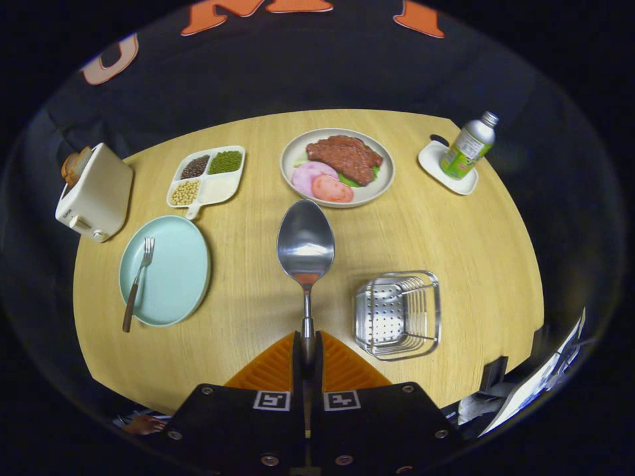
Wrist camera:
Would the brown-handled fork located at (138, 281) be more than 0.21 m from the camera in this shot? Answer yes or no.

Yes

